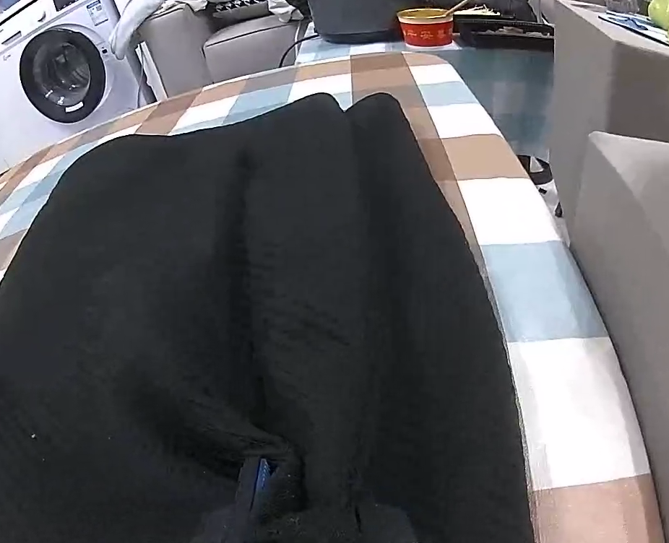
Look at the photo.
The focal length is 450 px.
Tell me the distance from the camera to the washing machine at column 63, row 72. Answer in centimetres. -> ~181.7 centimeters
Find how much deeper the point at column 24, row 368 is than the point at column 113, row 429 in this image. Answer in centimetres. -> ~3.3 centimeters
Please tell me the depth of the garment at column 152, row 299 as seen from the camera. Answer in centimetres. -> ~18.8 centimeters
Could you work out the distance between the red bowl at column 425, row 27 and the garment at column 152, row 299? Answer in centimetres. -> ~92.6 centimeters
